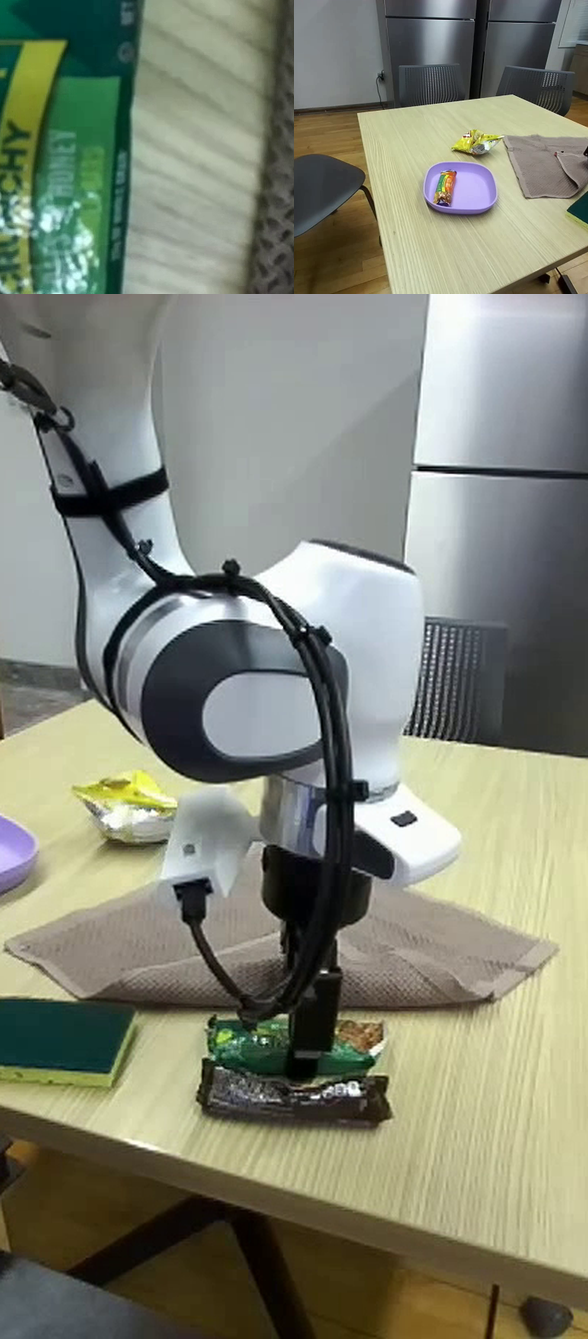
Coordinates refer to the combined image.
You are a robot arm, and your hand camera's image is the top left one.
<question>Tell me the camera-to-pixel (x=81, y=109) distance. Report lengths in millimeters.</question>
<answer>136</answer>
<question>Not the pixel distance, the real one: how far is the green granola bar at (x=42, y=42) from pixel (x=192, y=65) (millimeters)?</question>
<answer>43</answer>
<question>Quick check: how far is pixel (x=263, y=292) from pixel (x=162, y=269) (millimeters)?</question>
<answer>23</answer>
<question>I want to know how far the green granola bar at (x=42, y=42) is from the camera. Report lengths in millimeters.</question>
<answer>129</answer>
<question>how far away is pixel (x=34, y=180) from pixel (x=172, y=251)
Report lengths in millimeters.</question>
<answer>50</answer>
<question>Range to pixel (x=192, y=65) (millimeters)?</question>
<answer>161</answer>
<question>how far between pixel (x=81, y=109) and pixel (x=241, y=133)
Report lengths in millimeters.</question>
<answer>46</answer>
